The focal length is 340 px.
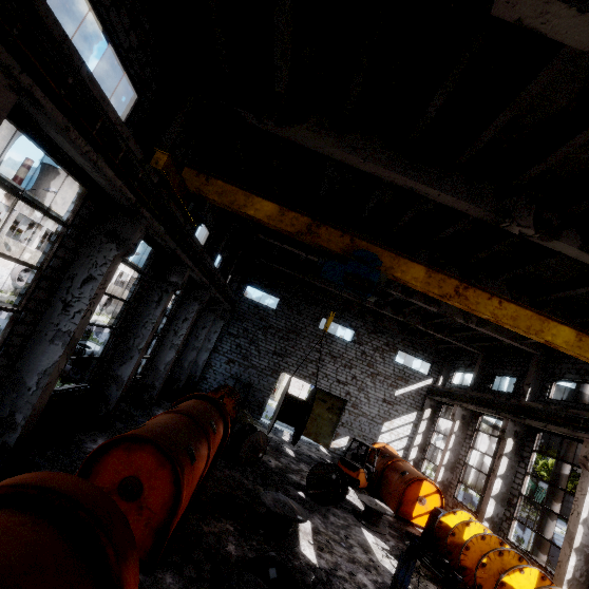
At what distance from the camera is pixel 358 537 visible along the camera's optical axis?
12.0m

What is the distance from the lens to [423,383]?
85.2ft

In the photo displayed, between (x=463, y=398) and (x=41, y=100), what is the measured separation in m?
23.3

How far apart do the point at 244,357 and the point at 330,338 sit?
267 inches

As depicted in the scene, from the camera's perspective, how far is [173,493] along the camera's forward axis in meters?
6.61

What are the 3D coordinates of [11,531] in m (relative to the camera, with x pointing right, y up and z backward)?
(-2.74, -2.29, -3.12)

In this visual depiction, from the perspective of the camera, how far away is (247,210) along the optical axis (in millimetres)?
9805

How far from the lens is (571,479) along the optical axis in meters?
52.2

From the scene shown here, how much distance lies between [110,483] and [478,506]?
20190 mm

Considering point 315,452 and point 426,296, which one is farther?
point 315,452

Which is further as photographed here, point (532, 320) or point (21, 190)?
point (21, 190)

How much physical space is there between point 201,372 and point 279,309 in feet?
24.5

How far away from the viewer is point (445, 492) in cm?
2018

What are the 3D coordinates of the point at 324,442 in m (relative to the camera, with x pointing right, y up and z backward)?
(2.23, -11.18, -25.16)

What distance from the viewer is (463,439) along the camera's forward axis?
2082cm

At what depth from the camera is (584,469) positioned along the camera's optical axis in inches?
489

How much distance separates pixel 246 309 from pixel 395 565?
18.3 m

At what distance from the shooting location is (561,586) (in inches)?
451

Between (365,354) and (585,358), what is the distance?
1690 cm

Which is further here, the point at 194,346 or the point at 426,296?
the point at 194,346

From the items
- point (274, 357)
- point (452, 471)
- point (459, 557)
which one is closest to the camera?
point (459, 557)

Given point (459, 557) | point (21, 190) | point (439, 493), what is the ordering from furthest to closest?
point (21, 190) > point (439, 493) > point (459, 557)

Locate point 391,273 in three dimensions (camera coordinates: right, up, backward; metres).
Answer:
(2.74, 0.57, -9.74)
